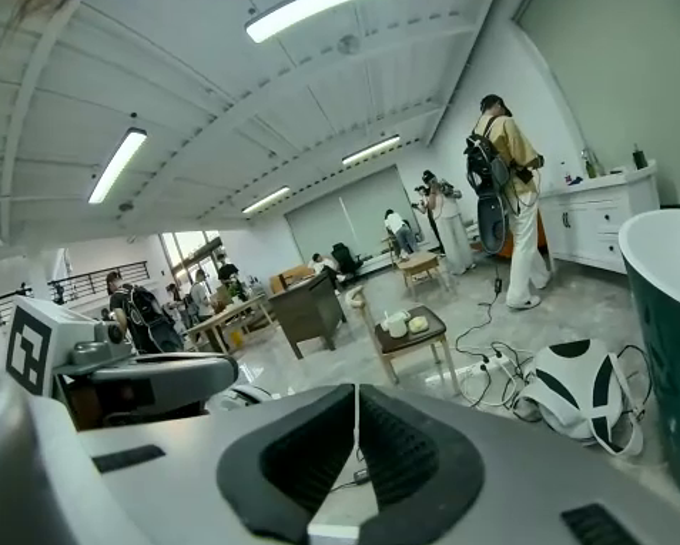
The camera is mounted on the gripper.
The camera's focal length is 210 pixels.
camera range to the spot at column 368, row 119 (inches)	130.5
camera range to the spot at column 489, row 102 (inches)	45.9
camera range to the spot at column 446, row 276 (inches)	117.1
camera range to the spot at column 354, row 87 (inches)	93.7
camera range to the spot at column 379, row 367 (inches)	61.0
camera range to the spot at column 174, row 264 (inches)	189.1
